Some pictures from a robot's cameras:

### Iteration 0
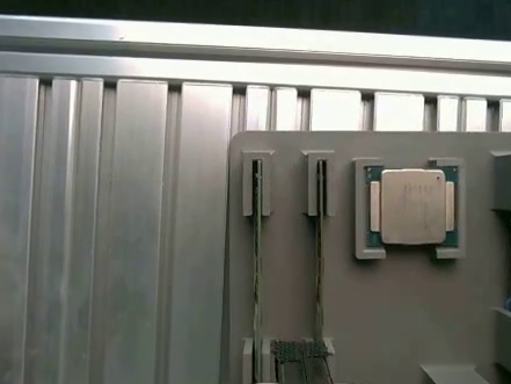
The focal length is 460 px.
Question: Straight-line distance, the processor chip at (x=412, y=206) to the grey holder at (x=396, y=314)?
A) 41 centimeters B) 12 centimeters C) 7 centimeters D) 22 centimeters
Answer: C

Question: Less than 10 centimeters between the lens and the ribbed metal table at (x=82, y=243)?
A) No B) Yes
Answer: A

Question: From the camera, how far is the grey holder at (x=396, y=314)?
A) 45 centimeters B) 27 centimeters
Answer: B

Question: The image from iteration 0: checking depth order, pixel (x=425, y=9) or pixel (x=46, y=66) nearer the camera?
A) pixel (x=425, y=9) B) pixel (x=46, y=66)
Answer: B


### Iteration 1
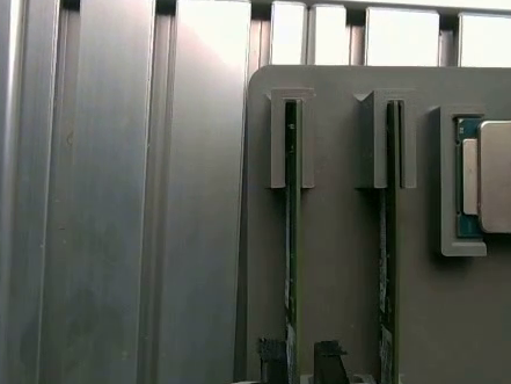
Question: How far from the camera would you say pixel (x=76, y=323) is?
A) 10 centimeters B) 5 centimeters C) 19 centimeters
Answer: C

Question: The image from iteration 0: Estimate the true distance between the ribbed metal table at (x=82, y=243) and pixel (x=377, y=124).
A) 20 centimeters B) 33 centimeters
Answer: A


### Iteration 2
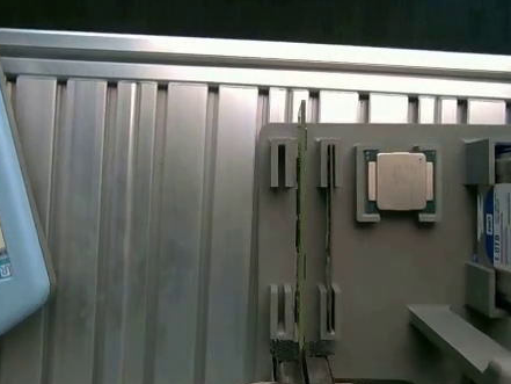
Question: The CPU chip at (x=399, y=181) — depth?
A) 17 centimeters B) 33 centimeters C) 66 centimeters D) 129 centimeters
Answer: B

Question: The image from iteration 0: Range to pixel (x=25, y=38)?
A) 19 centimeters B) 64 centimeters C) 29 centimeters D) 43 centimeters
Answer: C

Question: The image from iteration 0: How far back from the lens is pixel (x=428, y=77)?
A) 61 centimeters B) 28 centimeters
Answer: B

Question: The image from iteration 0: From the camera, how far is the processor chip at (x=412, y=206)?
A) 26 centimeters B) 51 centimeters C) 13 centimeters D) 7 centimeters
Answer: A

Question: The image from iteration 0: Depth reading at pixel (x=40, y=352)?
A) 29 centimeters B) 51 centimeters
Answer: A

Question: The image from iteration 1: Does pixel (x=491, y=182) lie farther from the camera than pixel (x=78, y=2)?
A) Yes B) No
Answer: B

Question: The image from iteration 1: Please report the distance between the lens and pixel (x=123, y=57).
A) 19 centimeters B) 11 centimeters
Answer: A

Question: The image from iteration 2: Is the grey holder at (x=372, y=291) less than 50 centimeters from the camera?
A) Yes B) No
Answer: A

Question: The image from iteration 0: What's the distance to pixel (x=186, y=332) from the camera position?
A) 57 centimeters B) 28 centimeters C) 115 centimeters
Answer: B

